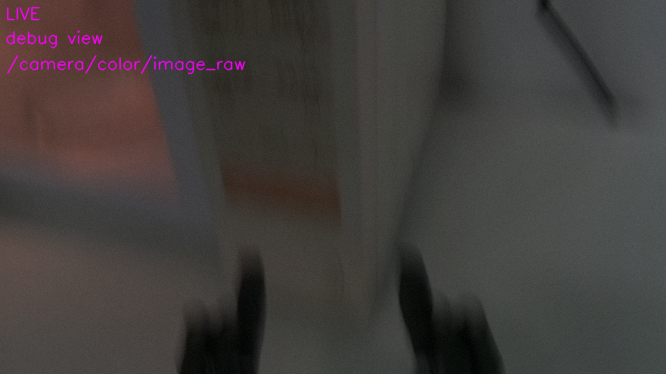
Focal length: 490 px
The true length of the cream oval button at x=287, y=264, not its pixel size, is 5.7 cm.
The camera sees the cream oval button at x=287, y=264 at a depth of 25.0 cm.
